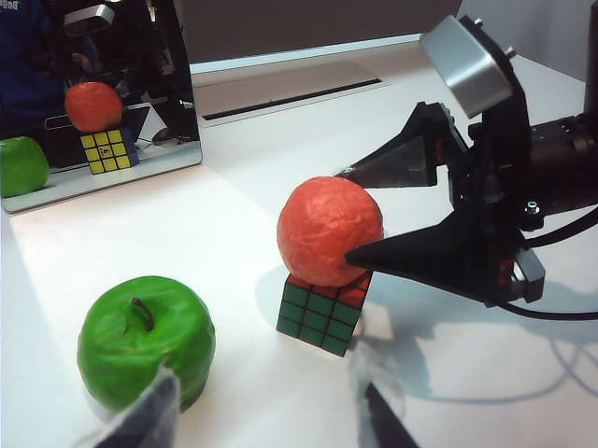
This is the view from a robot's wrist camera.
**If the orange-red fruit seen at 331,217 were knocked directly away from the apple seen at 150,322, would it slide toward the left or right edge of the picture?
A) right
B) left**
A)

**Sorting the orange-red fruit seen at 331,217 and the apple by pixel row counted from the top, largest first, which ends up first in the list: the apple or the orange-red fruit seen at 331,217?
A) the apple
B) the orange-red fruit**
A)

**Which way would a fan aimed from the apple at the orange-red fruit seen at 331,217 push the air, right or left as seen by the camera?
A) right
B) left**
A)

